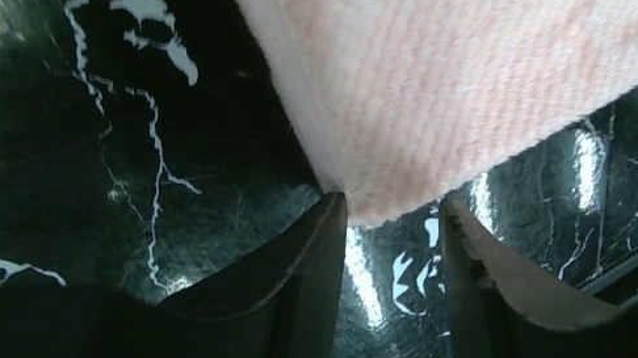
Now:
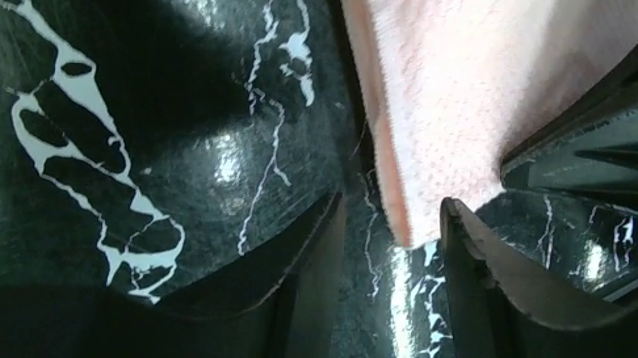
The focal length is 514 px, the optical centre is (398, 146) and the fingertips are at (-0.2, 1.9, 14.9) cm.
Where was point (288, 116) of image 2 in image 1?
[163, 105]
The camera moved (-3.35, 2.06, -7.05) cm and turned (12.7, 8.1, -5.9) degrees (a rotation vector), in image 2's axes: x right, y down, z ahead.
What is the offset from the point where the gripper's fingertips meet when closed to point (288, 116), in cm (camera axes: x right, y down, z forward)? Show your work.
In image 1: (163, 105)
Lens distortion: small
Corrected for the turn = (163, 105) rotated by (-12.7, -8.1, 5.9) degrees = (68, 191)
Disparity in x = 68 - 288 = -220 px
Pixels from centre = 68 - 398 = -330 px
Depth = (focal length * move right - pixels from centre * move ahead) / disparity = (514 * (-3.35) - (-330) * (-7.05)) / (-220) = (-1721.9 - 2326.5) / (-220) = -4048.4 / (-220) = 18.4 cm
Right of the camera = (x - centre x) * depth / focal length = (288 - 398) * 18.4 / 514 = -3.9 cm
Down from the camera = (y - centre y) * depth / focal length = (116 - 146) * 18.4 / 514 = -1.1 cm
From the fingertips = (right, down, depth) - fingertips = (-3.9, -1.1, 18.4) - (-0.2, 1.9, 14.9) = (-3.7, -3.0, 3.5) cm
Between the fingers? no
